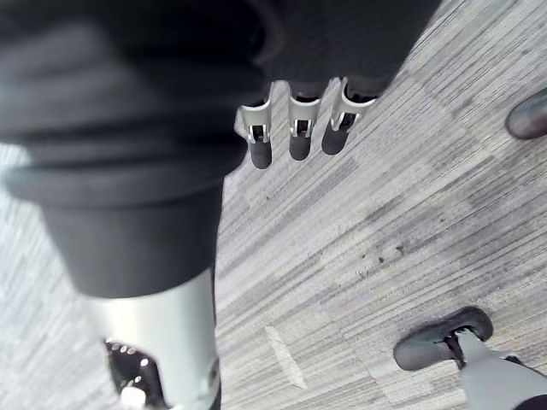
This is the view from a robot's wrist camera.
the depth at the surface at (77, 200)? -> Somewhere near 53 mm.
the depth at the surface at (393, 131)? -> Somewhere near 531 mm.
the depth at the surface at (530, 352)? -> Somewhere near 466 mm.
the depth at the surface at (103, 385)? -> Somewhere near 1337 mm.
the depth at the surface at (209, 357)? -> Somewhere near 67 mm.
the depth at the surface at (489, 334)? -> Somewhere near 486 mm.
